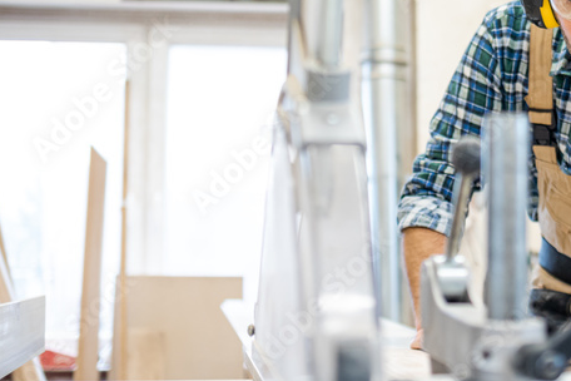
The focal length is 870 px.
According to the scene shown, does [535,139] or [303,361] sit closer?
[303,361]

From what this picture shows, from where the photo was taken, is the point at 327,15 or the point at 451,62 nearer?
the point at 327,15

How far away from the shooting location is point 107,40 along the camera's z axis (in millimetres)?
4352

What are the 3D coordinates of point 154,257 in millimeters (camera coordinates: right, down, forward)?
(-618, 317, 4269)

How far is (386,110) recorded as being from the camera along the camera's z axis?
3.57 metres

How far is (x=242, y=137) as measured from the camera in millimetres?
4311

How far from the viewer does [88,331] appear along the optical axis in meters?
3.63

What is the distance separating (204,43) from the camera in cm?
430

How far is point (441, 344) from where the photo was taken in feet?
3.16

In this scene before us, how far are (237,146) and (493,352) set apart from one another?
11.8 ft

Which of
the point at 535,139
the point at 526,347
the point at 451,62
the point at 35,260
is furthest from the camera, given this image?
the point at 35,260

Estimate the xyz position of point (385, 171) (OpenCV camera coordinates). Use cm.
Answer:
(41, -8, 350)

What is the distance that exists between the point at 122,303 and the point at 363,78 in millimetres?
1378

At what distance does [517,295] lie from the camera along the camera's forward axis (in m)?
0.74

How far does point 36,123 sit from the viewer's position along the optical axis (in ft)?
14.3

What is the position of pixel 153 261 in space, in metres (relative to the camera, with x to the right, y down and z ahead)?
(-0.62, 0.34, 4.28)

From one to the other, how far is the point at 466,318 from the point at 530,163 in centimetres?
100

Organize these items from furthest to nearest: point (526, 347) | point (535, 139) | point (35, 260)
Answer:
1. point (35, 260)
2. point (535, 139)
3. point (526, 347)

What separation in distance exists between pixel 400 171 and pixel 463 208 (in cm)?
260

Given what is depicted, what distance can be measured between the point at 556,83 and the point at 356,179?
0.96m

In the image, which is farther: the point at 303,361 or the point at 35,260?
the point at 35,260

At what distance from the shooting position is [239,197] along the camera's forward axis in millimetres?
4318

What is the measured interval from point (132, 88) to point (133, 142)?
0.26 metres
